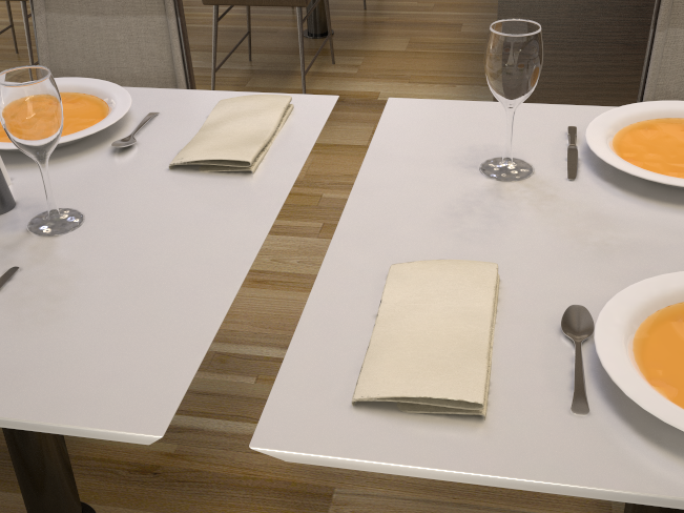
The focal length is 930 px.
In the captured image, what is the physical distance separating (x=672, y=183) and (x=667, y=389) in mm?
450

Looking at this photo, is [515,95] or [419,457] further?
[515,95]

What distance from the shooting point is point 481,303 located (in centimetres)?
112

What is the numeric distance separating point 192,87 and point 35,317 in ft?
3.81

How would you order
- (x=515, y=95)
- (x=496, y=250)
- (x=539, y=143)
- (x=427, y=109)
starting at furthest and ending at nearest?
(x=427, y=109) → (x=539, y=143) → (x=515, y=95) → (x=496, y=250)

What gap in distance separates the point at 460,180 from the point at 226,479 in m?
0.90

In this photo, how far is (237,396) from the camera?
2187 millimetres

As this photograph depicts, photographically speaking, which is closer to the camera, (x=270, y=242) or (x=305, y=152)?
(x=305, y=152)

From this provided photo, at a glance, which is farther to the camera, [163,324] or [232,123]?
[232,123]

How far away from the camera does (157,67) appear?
86.7 inches

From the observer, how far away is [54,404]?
1021 mm

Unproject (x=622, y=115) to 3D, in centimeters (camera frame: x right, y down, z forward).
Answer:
(46, -23, 155)

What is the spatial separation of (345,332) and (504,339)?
19 cm

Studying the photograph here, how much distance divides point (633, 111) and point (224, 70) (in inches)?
107

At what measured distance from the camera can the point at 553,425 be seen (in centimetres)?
97

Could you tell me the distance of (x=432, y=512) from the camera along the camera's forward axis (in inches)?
73.5

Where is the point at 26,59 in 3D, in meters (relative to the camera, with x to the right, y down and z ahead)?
(-1.45, -0.90, 4.25)

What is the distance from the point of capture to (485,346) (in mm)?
1055

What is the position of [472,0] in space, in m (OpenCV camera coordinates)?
(0.67, -1.31, 4.76)

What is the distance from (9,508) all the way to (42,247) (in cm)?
85

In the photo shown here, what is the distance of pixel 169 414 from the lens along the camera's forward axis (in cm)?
100

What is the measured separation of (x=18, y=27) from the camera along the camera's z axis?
466 centimetres

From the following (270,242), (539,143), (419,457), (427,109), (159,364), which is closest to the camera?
(419,457)
